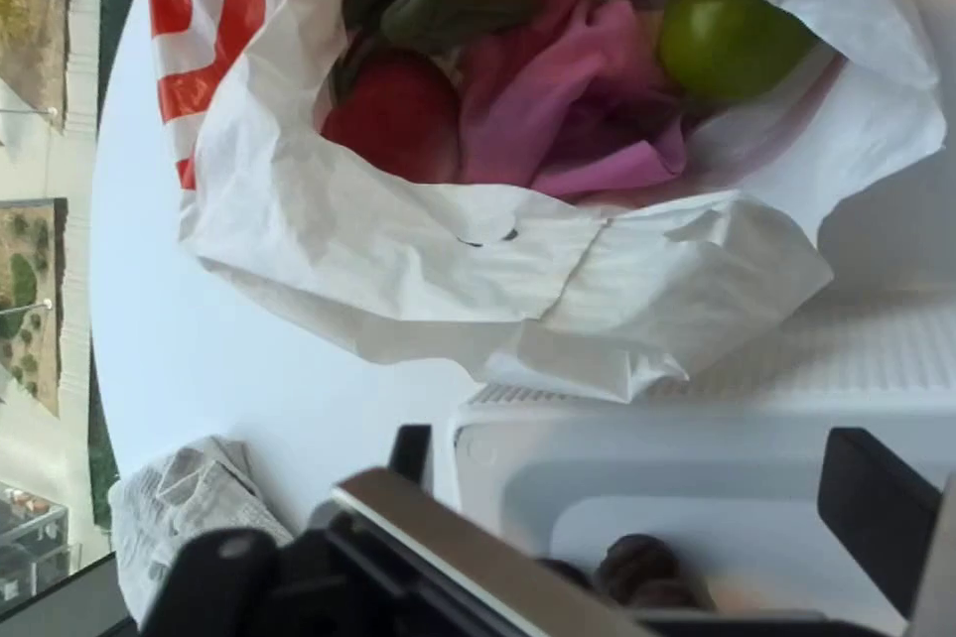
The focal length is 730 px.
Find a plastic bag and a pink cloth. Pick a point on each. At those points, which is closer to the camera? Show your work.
Plastic bag: pixel (584, 299), depth: about 24.0 cm
Pink cloth: pixel (571, 130), depth: about 37.8 cm
Comparison: 24.0 < 37.8
Closer: plastic bag
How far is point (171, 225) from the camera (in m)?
0.575
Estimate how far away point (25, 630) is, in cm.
137.0
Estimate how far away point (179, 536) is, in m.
0.599
